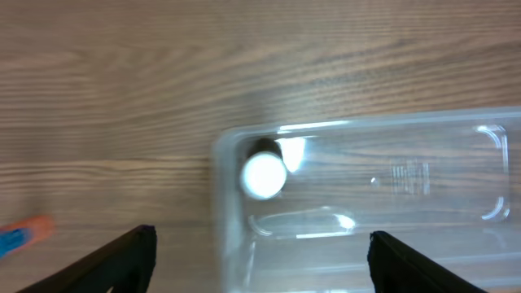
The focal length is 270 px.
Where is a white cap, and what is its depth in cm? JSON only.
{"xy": [264, 173], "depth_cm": 17.8}
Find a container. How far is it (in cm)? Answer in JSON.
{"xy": [409, 175], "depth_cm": 29.4}
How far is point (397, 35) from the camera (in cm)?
29.2
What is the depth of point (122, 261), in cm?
7.3
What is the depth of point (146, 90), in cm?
29.3
